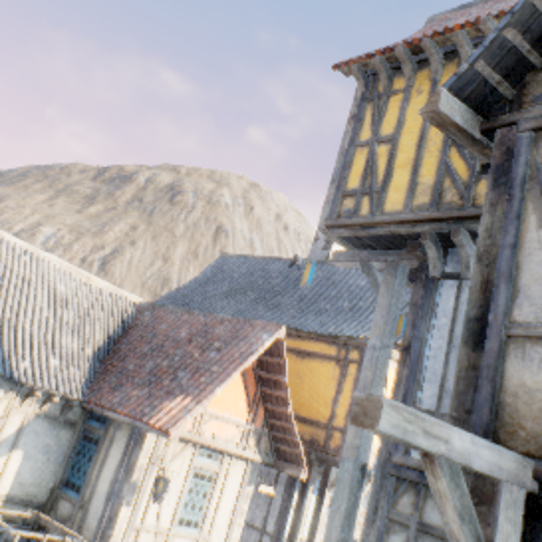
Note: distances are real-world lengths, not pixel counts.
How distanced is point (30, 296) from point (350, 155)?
947cm

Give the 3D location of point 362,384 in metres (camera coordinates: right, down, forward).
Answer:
(1.29, 1.51, 9.50)

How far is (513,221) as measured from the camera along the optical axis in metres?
5.50

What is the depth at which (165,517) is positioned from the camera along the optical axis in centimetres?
1521

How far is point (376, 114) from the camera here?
10.2m

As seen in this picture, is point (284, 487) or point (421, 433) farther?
point (284, 487)

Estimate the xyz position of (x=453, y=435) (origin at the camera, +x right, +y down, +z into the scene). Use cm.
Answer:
(113, 98, 424)

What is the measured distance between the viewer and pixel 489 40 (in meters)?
5.71

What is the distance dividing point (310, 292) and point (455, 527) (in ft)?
55.8

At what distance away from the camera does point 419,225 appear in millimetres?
8769

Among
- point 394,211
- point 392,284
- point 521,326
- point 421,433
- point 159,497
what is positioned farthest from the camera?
point 159,497

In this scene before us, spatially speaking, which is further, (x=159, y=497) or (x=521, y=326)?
(x=159, y=497)

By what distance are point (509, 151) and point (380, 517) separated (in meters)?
4.82

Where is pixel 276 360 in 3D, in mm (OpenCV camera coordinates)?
(142, 2048, 16339)

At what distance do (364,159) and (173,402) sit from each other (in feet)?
23.7

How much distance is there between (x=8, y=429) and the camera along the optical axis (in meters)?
14.7

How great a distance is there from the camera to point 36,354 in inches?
596

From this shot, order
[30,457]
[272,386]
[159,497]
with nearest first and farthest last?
[159,497], [30,457], [272,386]

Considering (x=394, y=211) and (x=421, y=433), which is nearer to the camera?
(x=421, y=433)

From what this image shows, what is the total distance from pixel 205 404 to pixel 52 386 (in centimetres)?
353

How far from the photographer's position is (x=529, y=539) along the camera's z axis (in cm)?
482

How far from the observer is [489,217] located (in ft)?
18.9

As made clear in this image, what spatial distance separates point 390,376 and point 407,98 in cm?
1040
